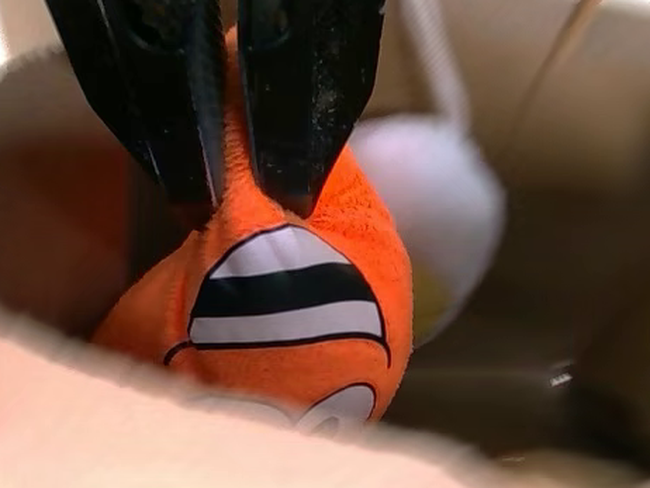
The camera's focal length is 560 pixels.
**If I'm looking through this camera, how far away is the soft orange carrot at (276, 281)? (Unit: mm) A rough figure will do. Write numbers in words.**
Eighty-nine millimetres.

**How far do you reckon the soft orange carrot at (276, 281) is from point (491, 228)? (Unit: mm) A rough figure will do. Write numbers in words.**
Seventy-nine millimetres.

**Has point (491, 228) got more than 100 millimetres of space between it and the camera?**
Yep.

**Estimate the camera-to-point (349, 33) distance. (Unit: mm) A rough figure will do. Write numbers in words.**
Sixty-two millimetres.

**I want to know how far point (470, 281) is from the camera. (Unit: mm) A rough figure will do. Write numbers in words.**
One hundred forty-nine millimetres.

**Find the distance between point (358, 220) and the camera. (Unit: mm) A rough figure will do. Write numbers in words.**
Ninety-nine millimetres.

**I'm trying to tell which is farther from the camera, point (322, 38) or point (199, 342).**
Point (199, 342).

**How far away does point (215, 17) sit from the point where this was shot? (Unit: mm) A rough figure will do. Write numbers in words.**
Seventy-one millimetres.

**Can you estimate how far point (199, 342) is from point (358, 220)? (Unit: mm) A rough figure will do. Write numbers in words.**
Thirty-five millimetres.

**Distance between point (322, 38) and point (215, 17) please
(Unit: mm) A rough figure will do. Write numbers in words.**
Seventeen millimetres.

